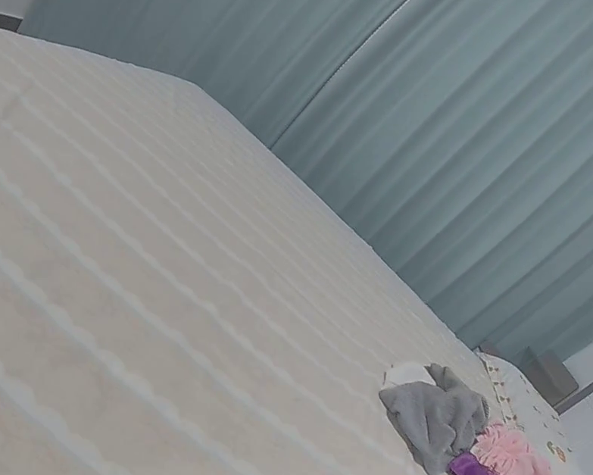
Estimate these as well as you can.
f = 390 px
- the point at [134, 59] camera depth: 71.9 in
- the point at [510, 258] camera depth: 63.7 in
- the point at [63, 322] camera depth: 11.0 in
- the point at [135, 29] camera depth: 71.0 in
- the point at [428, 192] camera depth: 65.1 in
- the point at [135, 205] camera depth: 19.5 in
